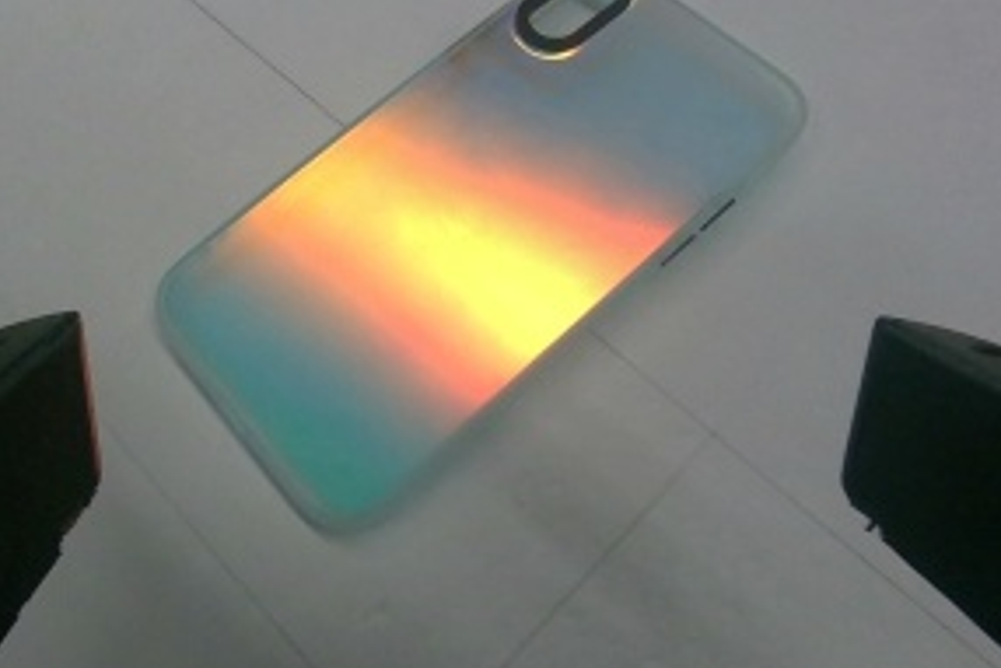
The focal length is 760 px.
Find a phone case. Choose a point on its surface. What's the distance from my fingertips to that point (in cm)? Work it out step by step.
Where the fingertips would meet: pixel (457, 344), depth ≈ 11.2 cm
Phone case: pixel (365, 309), depth ≈ 17.8 cm
Forward = object depth - fingertip depth = 17.8 - 11.2 = 6.6 cm
Right of the fingertips ≈ -1.6 cm
Down from the fingertips ≈ -0.4 cm
Distance = √(forward² + right² + down²) = √(6.6² + (-1.6)² + (-0.4)²) = 6.8 cm
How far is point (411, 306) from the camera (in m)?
0.177
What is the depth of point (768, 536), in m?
0.154
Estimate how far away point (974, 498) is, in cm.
7.6
